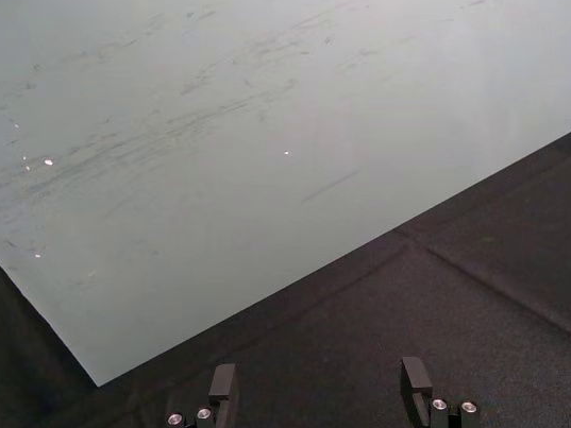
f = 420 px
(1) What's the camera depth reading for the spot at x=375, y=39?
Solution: Approx. 633 millimetres.
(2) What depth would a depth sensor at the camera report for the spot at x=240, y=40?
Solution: Approx. 627 millimetres.
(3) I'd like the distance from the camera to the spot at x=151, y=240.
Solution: Approx. 682 millimetres.
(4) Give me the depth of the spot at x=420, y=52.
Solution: Approx. 645 millimetres.
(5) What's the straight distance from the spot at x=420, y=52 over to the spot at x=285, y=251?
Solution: Approx. 381 millimetres.
